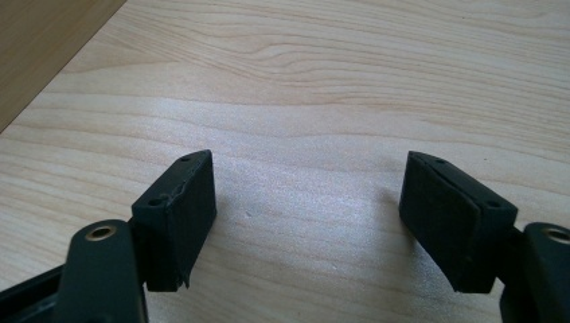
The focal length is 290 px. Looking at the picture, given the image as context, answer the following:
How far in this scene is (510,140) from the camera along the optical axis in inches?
4.74

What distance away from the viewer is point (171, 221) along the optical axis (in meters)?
0.061

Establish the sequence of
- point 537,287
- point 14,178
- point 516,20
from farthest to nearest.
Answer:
1. point 516,20
2. point 14,178
3. point 537,287

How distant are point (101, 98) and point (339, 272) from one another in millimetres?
123

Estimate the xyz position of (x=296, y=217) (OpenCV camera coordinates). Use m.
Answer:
(0.004, 0.020, 0.105)

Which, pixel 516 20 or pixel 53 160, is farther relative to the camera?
pixel 516 20

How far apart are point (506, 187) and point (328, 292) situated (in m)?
0.079

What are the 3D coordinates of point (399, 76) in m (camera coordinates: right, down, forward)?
(0.054, -0.040, 0.137)

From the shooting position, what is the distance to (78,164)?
114 millimetres

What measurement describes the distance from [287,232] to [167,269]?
47 millimetres

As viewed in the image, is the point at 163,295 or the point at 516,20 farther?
the point at 516,20

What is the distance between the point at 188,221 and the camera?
7.0cm

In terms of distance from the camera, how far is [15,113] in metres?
0.123

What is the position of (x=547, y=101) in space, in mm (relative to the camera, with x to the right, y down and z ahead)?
(118, -27, 130)

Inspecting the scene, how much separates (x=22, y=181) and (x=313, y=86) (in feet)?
0.402

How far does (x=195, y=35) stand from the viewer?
149 millimetres

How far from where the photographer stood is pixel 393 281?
9.4 cm

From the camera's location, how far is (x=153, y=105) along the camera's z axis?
0.128 metres

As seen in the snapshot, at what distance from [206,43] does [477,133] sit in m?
0.132

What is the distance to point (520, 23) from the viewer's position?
15.5cm

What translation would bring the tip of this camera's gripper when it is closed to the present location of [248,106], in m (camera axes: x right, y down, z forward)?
(-0.025, -0.030, 0.015)

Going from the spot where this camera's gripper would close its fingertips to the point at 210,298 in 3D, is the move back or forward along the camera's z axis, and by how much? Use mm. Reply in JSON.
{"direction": "back", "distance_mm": 21}

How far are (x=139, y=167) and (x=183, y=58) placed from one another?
0.196ft

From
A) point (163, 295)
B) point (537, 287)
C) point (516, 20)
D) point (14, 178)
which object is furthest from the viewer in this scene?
point (516, 20)

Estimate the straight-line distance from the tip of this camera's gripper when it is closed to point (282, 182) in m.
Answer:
0.010

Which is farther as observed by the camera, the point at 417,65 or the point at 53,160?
the point at 417,65

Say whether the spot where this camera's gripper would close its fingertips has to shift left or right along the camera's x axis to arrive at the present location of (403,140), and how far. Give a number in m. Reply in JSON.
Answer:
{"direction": "right", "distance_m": 0.040}
